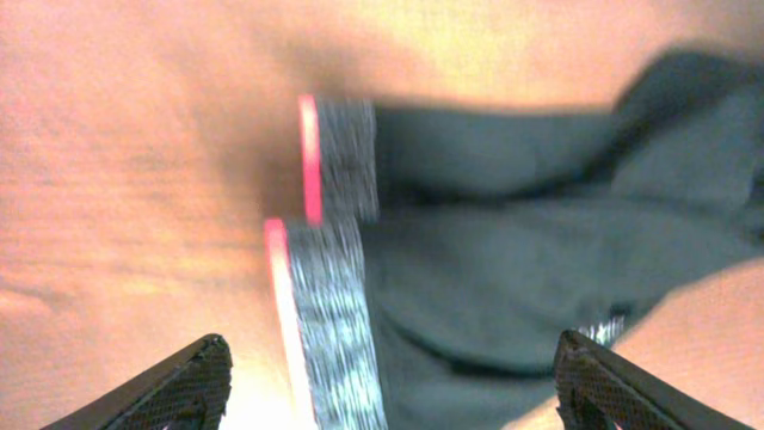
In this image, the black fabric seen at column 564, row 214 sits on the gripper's right.
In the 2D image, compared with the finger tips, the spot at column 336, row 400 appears lower.
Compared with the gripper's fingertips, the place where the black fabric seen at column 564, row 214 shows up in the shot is higher.
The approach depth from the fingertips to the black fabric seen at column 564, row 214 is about 0.17 m.
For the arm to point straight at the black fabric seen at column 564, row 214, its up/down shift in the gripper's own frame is 0.04 m down.
